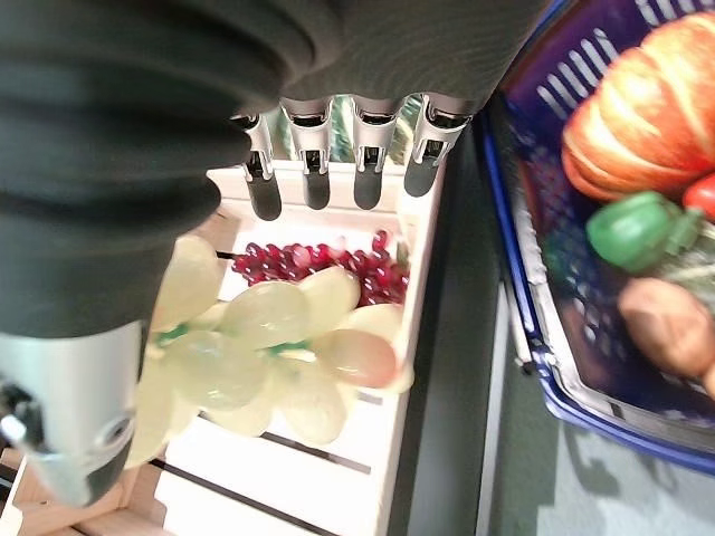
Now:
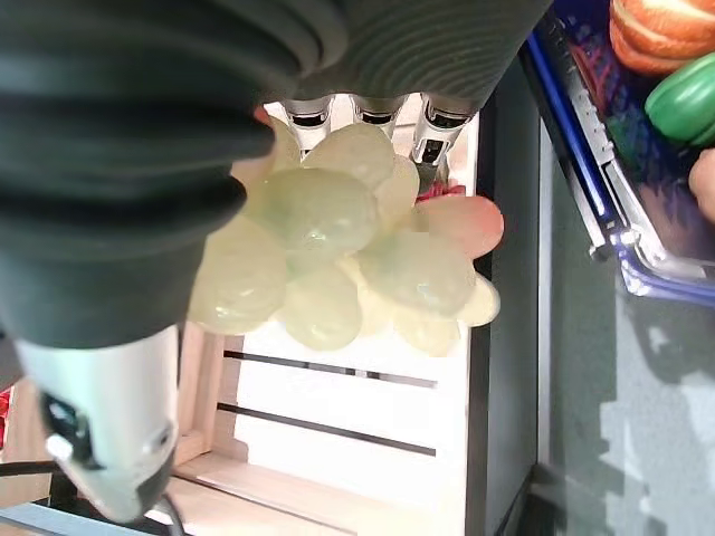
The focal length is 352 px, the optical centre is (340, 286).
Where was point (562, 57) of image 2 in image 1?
[510, 177]
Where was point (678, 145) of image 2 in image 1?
[613, 270]
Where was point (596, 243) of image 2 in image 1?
[523, 359]
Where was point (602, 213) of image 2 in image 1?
[531, 331]
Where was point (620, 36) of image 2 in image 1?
[570, 162]
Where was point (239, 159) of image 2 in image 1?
on the gripper
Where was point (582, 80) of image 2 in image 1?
[526, 201]
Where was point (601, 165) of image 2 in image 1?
[532, 284]
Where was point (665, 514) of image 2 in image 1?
out of view
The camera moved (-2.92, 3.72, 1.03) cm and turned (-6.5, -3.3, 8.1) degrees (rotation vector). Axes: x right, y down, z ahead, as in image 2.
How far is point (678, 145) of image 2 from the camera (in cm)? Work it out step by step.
Match in image 1: (613, 270)
Lens distortion: small
With the camera's turn undone = (613, 270) rotated by (6.5, 3.3, -8.1) degrees = (644, 185)
Shift in y = 185 - 145 = 40 px
Pixels from centre = 185 - 286 = -101 px
Depth = (focal length * move down - pixels from centre * move ahead) / shift = (352 * 3.72 - (-101) * 1.03) / 40 = (1309.44 - (-104.03)) / 40 = 1413.47 / 40 = 35.3 cm
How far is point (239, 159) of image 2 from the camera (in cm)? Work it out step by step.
Match in image 1: it moves with the camera, so can't triangulate
Depth by eye ~ 5.8 cm
